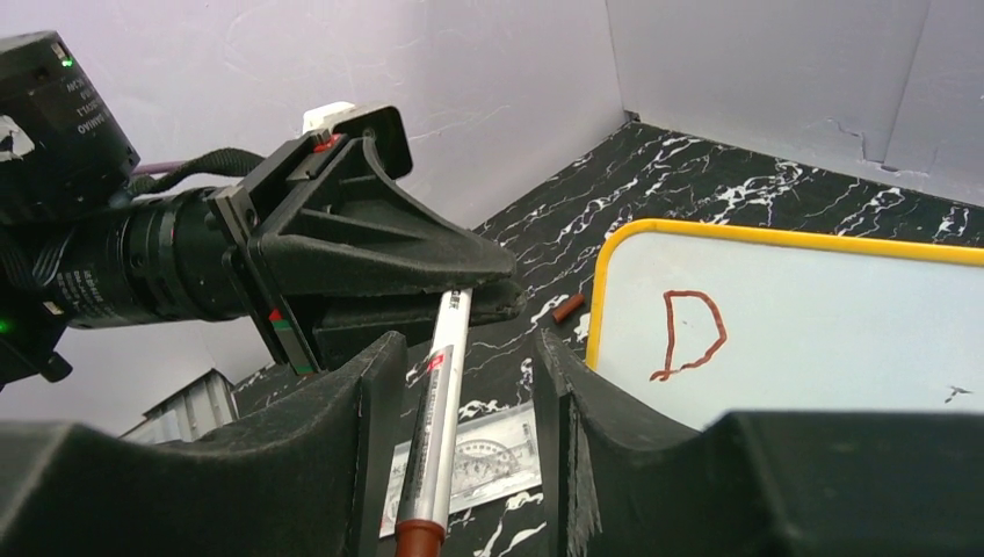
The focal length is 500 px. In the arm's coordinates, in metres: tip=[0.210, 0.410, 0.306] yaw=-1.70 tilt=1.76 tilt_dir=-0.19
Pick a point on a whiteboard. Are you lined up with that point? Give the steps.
Whiteboard: pixel (815, 330)
Spot straight below the gripper: (466, 343)
Offset right in the image ~ 0.119 m
Offset up in the image ~ 0.033 m
Image right, in the arm's axes = (cos(yaw), sin(yaw)) = (cos(-1.70), sin(-1.70)) = (-0.129, -0.992)
Image up, in the arm's axes = (-sin(yaw), cos(yaw)) = (0.992, -0.129)
Move = offset right * image right + offset up * image up = 0.119 * (-0.129, -0.992) + 0.033 * (0.992, -0.129) = (0.017, -0.122) m
New position = tip + move = (0.210, 0.410) + (0.017, -0.122) = (0.227, 0.288) m
Distance to move = sqrt(0.017**2 + (-0.122)**2) = 0.123 m
Lined up (within 0.02 m)? 0.123 >= 0.02, so no
